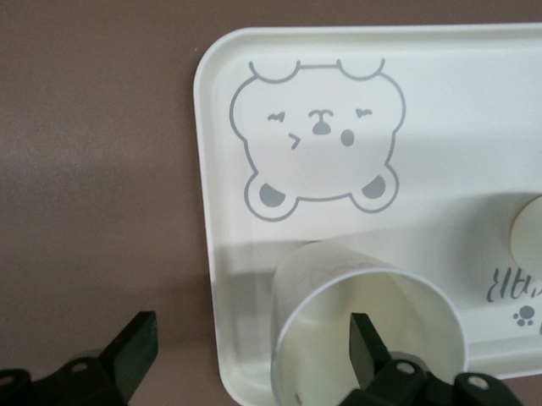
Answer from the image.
Does the tray at (386,143) come before or after the image centre in a left-to-right scan? Answer: after
Which side edge of the frame is the tray at (386,143) closest to: left or right? Answer: right
